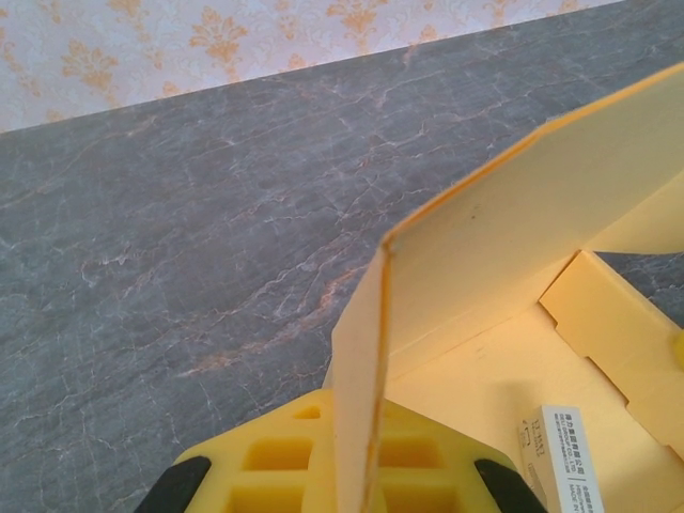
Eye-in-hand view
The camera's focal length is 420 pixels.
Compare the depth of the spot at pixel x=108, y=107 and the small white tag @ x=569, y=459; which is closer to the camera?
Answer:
The small white tag @ x=569, y=459
